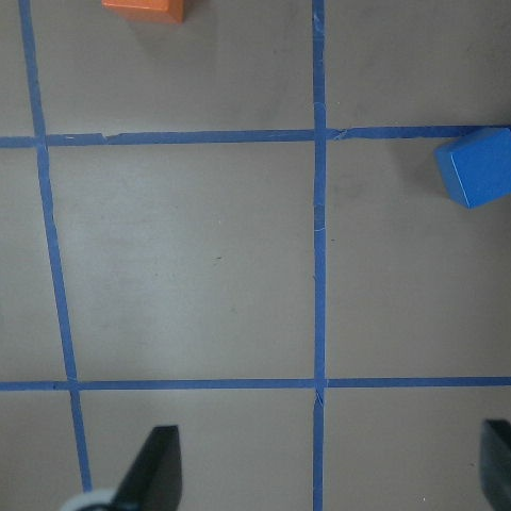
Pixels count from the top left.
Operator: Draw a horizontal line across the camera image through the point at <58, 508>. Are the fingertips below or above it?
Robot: The fingertips appear above the point at <58, 508> in the camera image.
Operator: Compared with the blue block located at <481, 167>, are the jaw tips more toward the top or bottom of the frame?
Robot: The jaw tips are closer to the bottom edge than the blue block located at <481, 167>.
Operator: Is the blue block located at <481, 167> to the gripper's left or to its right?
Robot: Looks like right.
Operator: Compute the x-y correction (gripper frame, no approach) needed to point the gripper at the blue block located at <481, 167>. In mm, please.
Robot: Move 136 mm right and 100 mm up.
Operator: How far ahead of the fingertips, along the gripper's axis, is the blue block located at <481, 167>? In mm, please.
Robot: Around 238 mm forward.
